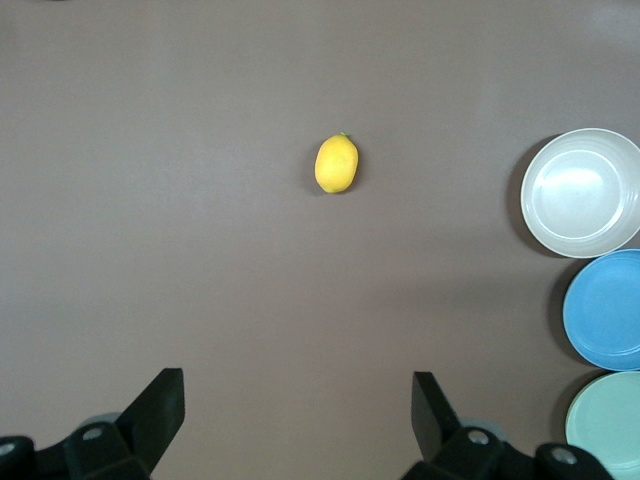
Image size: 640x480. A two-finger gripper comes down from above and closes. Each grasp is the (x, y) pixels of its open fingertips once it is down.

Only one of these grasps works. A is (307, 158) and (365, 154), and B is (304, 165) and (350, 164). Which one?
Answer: A

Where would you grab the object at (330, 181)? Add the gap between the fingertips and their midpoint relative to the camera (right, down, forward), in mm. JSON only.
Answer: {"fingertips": [[309, 164], [363, 163]], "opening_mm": 81, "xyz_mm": [20, -123, 593]}

